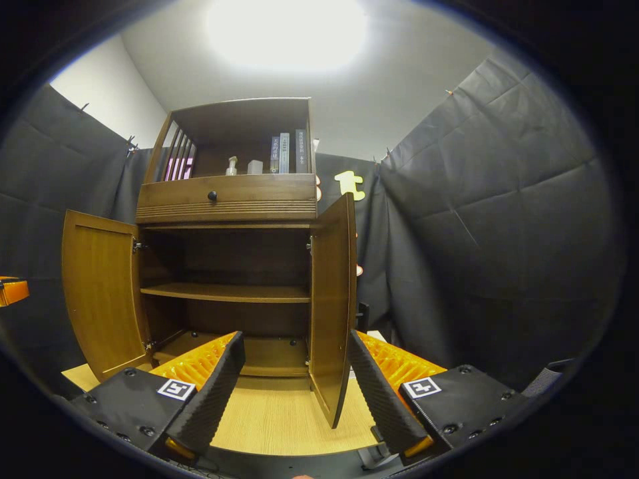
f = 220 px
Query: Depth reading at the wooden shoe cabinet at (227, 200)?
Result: approximately 53.4 centimetres
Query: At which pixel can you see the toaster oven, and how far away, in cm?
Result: not visible
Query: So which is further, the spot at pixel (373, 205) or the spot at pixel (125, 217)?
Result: the spot at pixel (373, 205)
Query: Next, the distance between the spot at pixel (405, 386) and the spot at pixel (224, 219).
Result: approximately 55.6 centimetres
